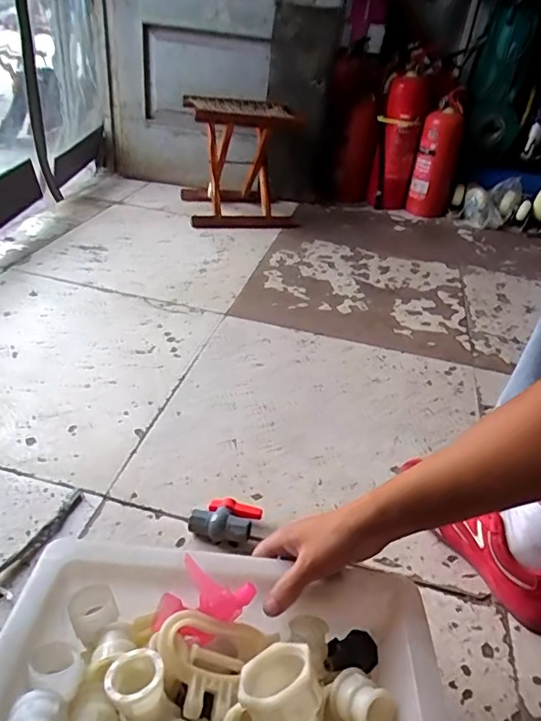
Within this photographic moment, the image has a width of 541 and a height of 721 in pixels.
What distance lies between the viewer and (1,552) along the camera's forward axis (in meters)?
0.591

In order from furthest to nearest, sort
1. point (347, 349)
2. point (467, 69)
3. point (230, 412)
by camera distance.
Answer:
point (467, 69) > point (347, 349) > point (230, 412)

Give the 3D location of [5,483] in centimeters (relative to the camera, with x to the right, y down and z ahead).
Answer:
(-34.4, 15.9, 67.3)

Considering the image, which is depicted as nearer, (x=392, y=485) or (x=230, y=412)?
(x=392, y=485)

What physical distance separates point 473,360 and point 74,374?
29.21 inches

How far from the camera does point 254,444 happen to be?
76.6 centimetres

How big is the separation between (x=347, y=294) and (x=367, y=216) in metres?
0.537

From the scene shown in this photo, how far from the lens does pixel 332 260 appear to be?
1.332 metres

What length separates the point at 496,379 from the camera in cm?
96.4

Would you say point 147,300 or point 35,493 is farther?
point 147,300

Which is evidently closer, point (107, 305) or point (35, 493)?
point (35, 493)

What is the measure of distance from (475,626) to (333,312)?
2.219 ft

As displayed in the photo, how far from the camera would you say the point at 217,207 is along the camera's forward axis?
4.784ft

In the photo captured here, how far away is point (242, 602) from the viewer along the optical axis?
0.454 metres

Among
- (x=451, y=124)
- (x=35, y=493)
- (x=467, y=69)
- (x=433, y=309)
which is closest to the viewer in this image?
(x=35, y=493)

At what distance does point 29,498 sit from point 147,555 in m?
0.269

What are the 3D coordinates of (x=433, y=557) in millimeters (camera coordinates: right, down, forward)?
(202, 244, 644)

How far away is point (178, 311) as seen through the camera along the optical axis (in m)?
1.055

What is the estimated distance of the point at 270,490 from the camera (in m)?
0.700

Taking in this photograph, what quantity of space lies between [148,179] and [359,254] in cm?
80.8

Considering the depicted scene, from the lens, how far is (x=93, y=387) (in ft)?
2.758

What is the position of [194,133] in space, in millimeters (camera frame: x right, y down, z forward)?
(-226, -673, 1540)

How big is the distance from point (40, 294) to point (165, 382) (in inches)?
15.61
